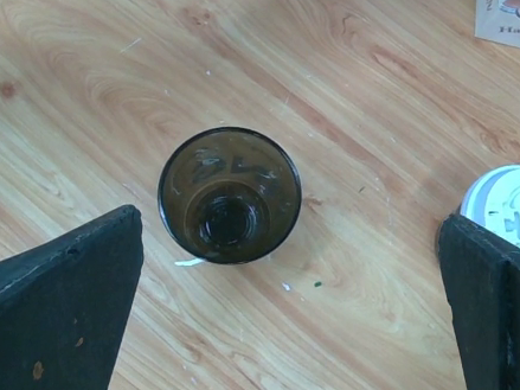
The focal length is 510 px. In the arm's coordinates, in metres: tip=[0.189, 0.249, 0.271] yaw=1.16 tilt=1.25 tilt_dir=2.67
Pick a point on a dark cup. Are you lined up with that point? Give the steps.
Dark cup: at (229, 184)
Spot straight below the gripper: (248, 301)
Gap right in the picture ≈ -0.018 m
Gap up in the picture ≈ 0.085 m
Picture right, in the arm's axes = (cos(yaw), sin(yaw)) = (cos(1.16), sin(1.16)) = (0.399, 0.917)
Picture up, in the arm's axes = (-sin(yaw), cos(yaw)) = (-0.917, 0.399)
Move = gap right × picture right + gap up × picture up = -0.018 × (0.399, 0.917) + 0.085 × (-0.917, 0.399) = (-0.085, 0.017) m
Goal = tip + move = (0.189, 0.249) + (-0.085, 0.017) = (0.104, 0.266) m
Length of the move = √((-0.085)² + 0.017²) = 0.087 m
Lined up (within 0.02 m)? 0.087 ≥ 0.02, so no
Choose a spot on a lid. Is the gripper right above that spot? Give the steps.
Lid: at (519, 202)
Spot straight below the gripper: (248, 301)
Gap right in the picture ≈ 0.175 m
Gap up in the picture ≈ 0.057 m
Picture right, in the arm's axes = (cos(yaw), sin(yaw)) = (cos(1.16), sin(1.16)) = (0.399, 0.917)
Picture up, in the arm's axes = (-sin(yaw), cos(yaw)) = (-0.917, 0.399)
Move = gap right × picture right + gap up × picture up = 0.175 × (0.399, 0.917) + 0.057 × (-0.917, 0.399) = (0.018, 0.183) m
Goal = tip + move = (0.189, 0.249) + (0.018, 0.183) = (0.207, 0.432) m
Length of the move = √(0.018² + 0.183²) = 0.184 m
Lined up (within 0.02 m)? 0.184 ≥ 0.02, so no
